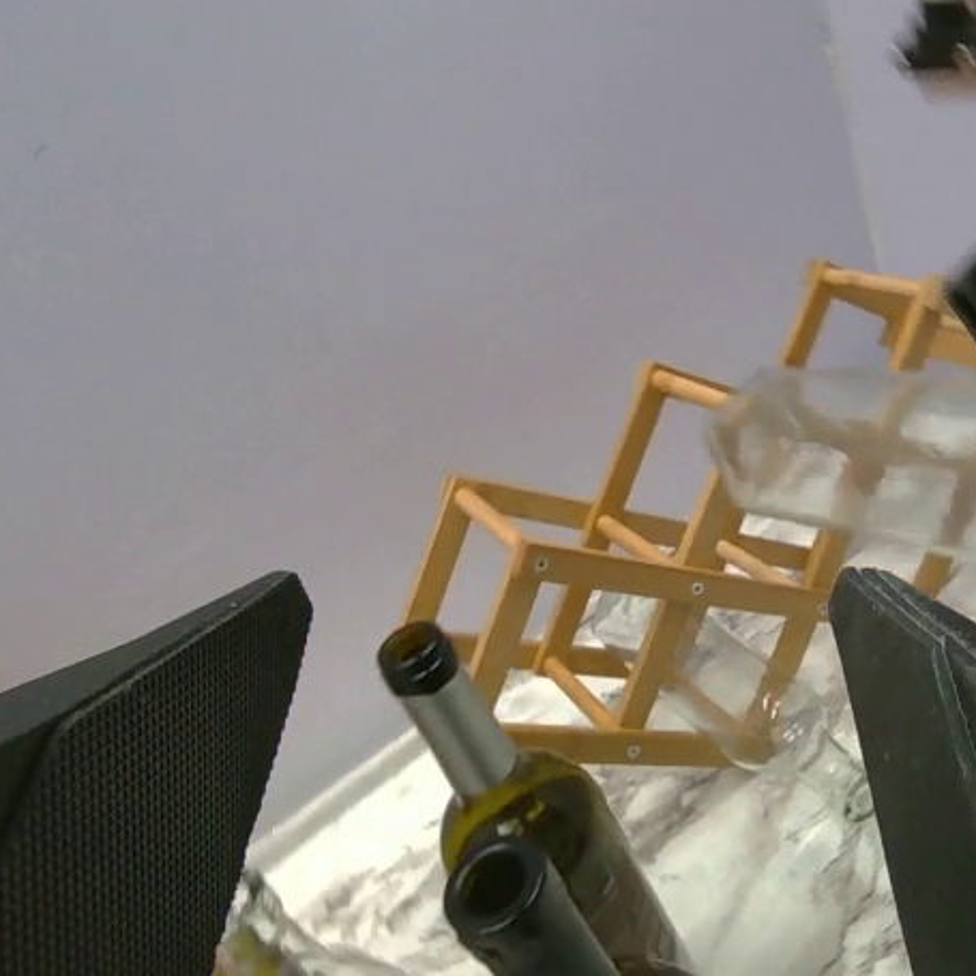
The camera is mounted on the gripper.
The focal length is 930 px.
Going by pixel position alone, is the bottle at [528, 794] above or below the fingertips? Below.
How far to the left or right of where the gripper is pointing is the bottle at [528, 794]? 2.7 centimeters left.
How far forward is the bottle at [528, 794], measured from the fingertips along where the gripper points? 5.9 centimeters.
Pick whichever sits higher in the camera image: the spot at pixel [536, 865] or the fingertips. The fingertips.
